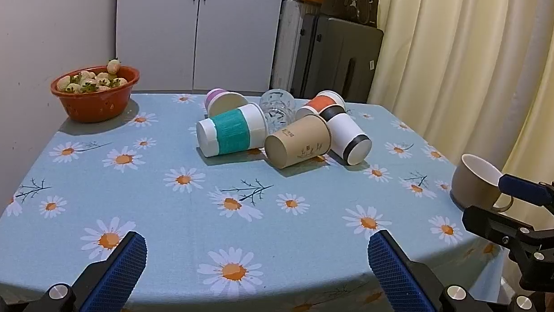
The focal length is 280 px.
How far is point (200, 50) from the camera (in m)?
1.601
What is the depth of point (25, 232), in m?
0.225
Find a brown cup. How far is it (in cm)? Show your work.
Location: (301, 141)
Endpoints: (265, 151), (328, 130)
Span in pixels = √((328 - 265)² + (151 - 130)²) = 66 px
Actual span ≈ 10.2 cm
Distance = focal length × actual span / span in pixels = 280 × 10.2 / 66 = 43.3 cm
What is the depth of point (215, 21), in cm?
152.2
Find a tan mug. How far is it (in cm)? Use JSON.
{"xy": [474, 185], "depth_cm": 34.0}
